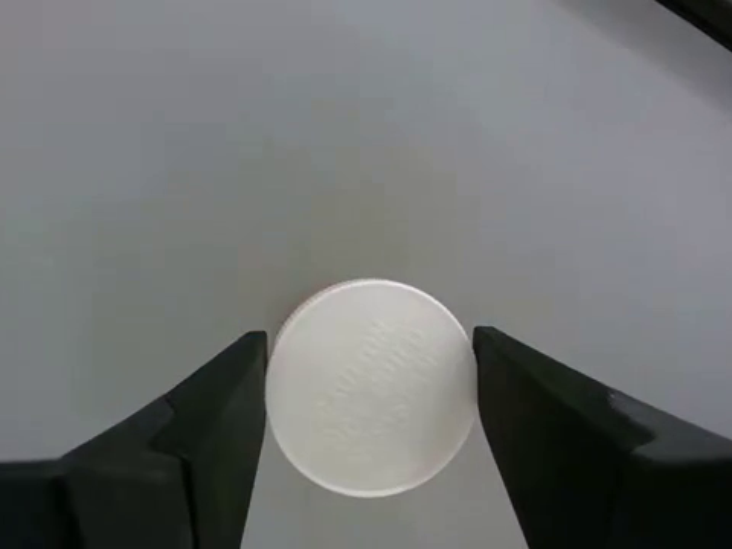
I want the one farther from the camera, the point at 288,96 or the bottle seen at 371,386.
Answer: It would be the point at 288,96.
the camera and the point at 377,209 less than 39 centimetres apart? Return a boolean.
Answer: true
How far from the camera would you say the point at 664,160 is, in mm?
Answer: The camera is 185 millimetres from the point at 664,160.
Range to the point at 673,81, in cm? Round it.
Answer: The depth is 18 centimetres.
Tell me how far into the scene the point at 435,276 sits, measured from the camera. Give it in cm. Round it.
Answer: 17 centimetres from the camera.
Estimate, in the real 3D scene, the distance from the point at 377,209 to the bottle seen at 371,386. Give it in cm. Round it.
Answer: Around 8 centimetres.
